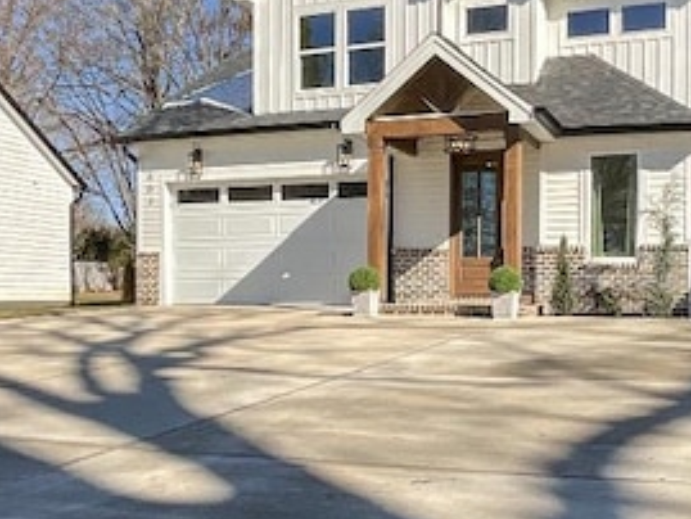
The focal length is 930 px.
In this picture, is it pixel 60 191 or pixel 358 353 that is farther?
pixel 60 191

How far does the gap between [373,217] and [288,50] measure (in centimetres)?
466

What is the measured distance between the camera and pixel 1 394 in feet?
23.3

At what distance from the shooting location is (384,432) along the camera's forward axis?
5.36m

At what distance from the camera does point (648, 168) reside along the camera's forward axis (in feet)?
48.5

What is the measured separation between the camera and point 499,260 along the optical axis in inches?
618

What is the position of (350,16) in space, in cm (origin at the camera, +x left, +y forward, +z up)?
(-15, 1788, 451)

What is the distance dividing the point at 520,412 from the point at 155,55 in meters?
27.5

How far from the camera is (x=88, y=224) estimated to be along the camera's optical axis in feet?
111

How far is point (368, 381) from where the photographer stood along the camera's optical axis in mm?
7365

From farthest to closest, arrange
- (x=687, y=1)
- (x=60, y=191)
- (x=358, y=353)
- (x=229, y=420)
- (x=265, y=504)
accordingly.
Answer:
(x=60, y=191)
(x=687, y=1)
(x=358, y=353)
(x=229, y=420)
(x=265, y=504)

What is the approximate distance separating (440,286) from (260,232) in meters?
3.68

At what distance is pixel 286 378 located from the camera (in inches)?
298

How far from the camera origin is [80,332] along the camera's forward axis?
1189 centimetres

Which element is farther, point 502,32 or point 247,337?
point 502,32

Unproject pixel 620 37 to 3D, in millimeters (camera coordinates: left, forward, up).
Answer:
(-4952, 16531, 3970)

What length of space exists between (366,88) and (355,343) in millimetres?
8325

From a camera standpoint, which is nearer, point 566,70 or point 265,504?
point 265,504

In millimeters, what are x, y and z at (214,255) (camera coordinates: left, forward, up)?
(2436, 18065, 36)

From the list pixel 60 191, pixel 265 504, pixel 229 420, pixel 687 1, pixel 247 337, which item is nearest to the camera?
pixel 265 504

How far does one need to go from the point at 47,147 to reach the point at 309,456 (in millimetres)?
17170

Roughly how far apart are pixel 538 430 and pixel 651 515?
1.71 metres

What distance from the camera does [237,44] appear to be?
32059 mm
